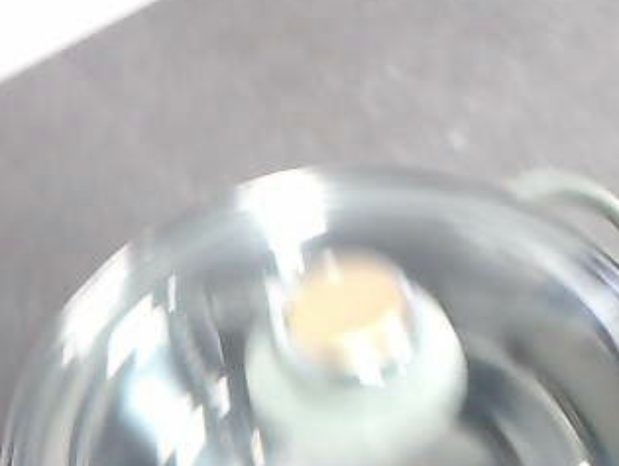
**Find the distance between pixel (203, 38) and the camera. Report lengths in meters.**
0.69 m

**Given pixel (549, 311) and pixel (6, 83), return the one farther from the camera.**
pixel (6, 83)

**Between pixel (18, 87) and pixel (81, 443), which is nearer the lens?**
pixel (81, 443)

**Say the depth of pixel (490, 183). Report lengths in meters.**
0.56 m

